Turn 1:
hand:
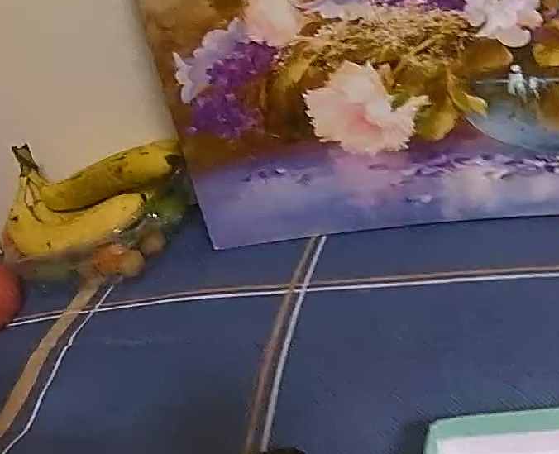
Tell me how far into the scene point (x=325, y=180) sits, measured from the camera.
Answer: About 39.3cm.
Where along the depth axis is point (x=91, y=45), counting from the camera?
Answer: About 46.6cm.
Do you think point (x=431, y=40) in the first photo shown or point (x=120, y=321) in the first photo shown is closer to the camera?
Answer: Point (x=431, y=40) in the first photo shown.
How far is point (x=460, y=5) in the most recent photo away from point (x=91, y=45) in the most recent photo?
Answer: About 34.1cm.
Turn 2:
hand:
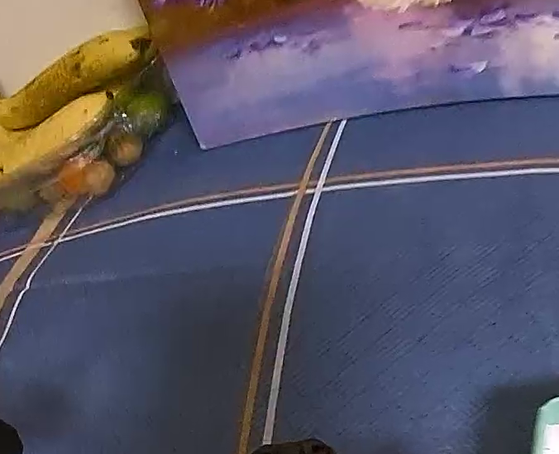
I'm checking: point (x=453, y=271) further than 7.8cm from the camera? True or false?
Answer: True.
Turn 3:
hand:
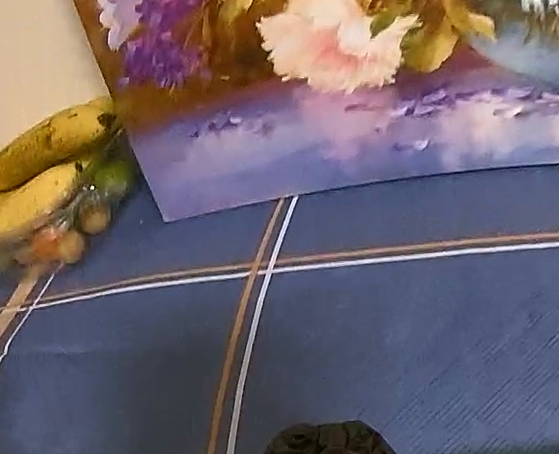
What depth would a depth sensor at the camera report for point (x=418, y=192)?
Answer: About 29.2cm.
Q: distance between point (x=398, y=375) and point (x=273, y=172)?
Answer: About 16.9cm.
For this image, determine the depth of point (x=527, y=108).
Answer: About 26.4cm.
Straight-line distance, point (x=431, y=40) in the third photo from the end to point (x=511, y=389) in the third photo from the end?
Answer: About 23.8cm.
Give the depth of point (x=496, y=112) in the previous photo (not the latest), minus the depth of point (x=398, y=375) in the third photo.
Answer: 5.9cm.
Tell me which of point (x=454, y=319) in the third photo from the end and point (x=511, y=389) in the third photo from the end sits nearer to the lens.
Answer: Point (x=511, y=389) in the third photo from the end.
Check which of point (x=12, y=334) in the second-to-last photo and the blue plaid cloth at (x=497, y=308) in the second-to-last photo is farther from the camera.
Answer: Point (x=12, y=334) in the second-to-last photo.
